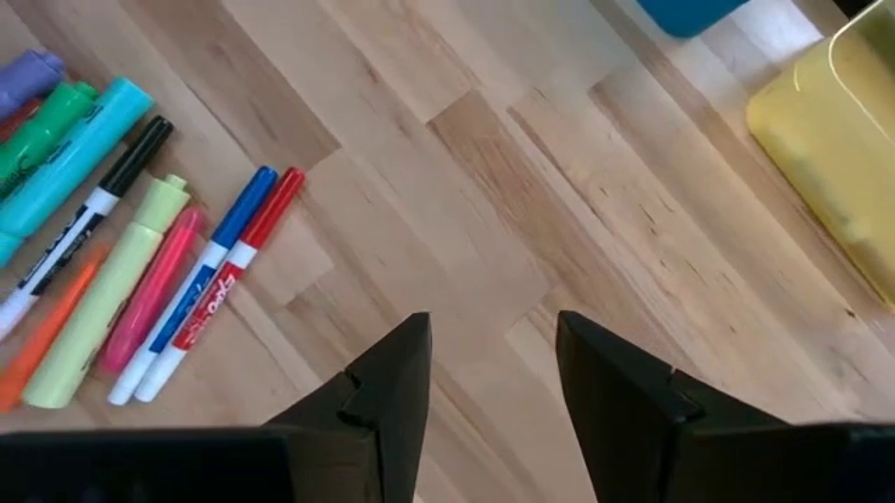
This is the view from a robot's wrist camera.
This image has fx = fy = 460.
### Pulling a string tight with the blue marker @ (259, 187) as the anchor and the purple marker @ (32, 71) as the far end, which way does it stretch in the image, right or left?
left

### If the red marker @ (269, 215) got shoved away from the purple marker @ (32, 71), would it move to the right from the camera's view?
yes

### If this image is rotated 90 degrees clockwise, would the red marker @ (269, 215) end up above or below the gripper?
above

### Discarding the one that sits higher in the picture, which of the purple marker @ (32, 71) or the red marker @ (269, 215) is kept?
the red marker

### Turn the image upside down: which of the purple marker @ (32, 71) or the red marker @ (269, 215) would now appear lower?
the purple marker

